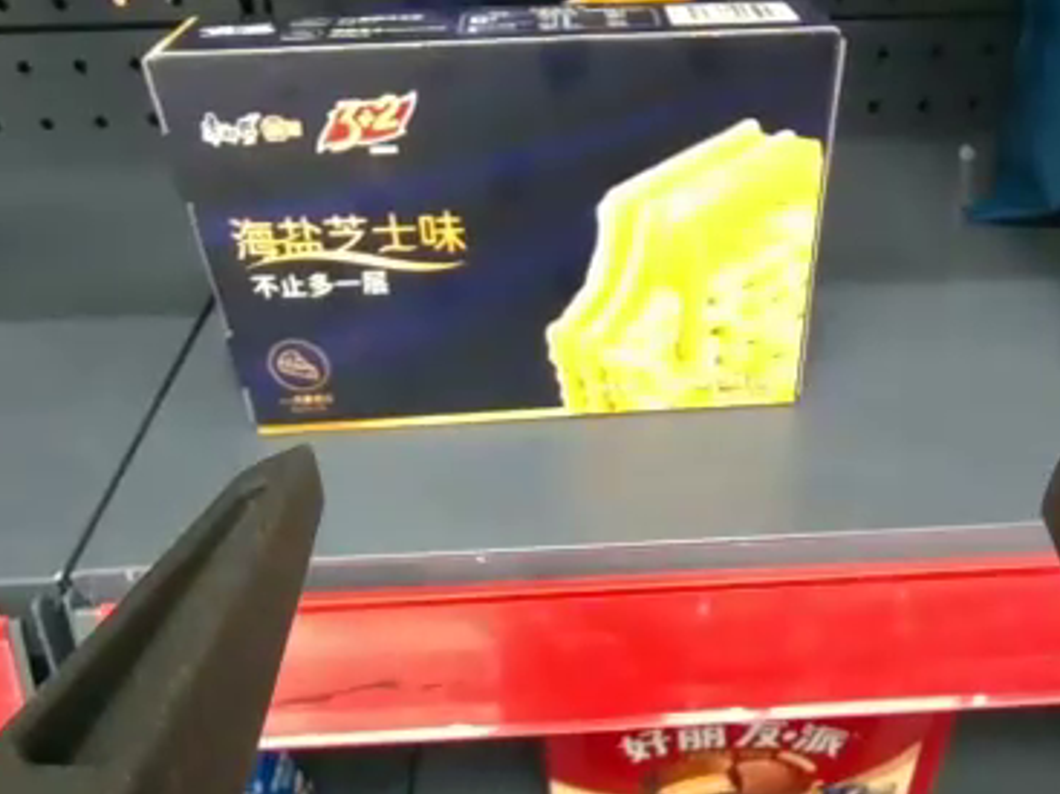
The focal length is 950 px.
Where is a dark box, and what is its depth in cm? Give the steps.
Location: (501, 189)
Opposite edges: (193, 227), (822, 198)
Size in the image = √((822 - 193)² + (227 - 198)²) = 630 px
Actual size ≈ 15.6 cm
Depth = focal length × actual size / size in the image = 950 × 15.6 / 630 = 23.5 cm
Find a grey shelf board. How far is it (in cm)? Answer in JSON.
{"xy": [905, 457], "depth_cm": 25.4}
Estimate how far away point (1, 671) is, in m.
0.24
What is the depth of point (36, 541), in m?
0.24
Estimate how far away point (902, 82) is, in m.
0.45
